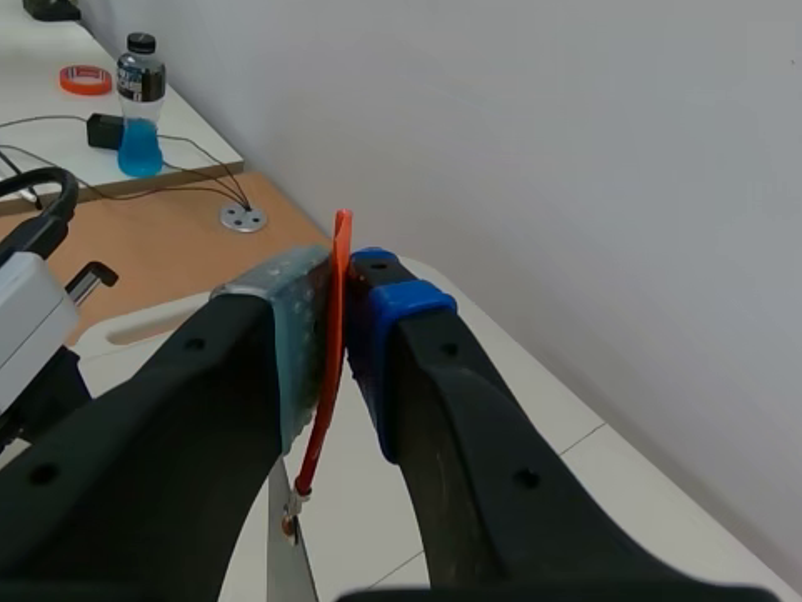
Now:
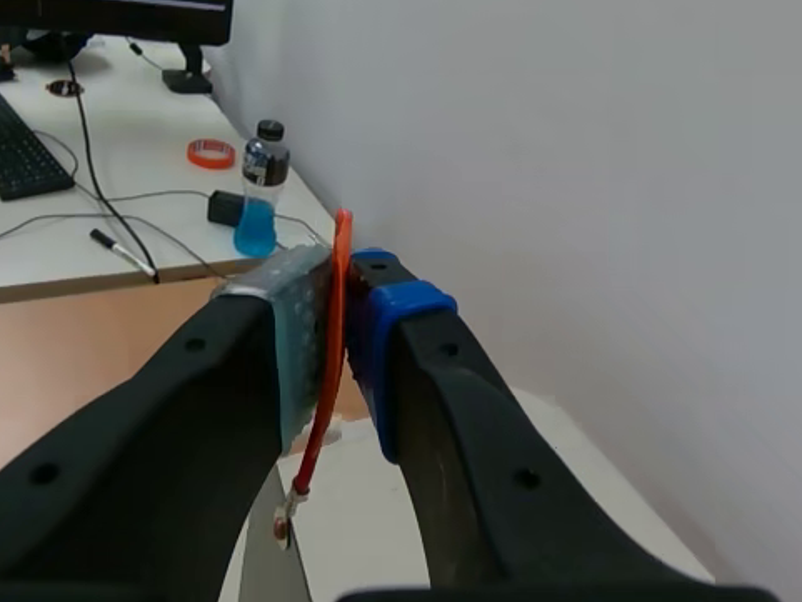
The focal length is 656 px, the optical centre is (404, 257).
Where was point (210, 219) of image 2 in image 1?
[91, 143]
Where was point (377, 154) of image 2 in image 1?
[256, 64]
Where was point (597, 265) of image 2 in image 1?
[468, 146]
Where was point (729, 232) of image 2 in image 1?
[577, 97]
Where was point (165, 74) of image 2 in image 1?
[26, 1]
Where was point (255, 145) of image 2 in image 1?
[128, 60]
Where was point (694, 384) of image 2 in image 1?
[559, 243]
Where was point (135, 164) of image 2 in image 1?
[3, 94]
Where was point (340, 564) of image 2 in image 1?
hidden
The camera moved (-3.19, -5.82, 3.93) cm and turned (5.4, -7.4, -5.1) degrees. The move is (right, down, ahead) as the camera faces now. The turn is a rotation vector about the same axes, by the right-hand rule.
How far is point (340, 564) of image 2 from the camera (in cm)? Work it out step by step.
Match in image 1: hidden, so can't triangulate
Depth by eye ≈ 44.7 cm
